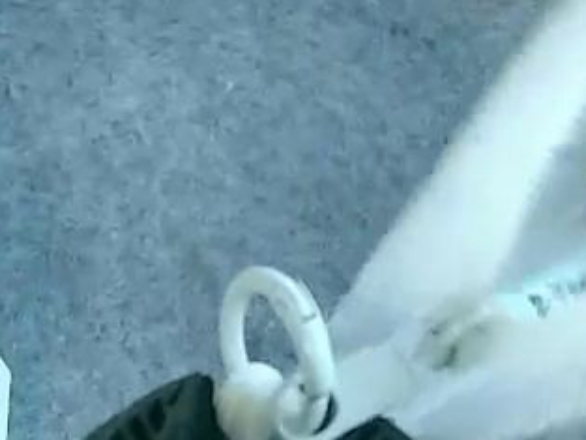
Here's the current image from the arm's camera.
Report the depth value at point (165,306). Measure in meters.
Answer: 0.277m
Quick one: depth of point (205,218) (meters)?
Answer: 0.299m
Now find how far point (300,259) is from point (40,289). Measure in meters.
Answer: 0.087m
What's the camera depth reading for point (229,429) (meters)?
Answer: 0.117m
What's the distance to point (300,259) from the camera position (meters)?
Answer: 0.287m
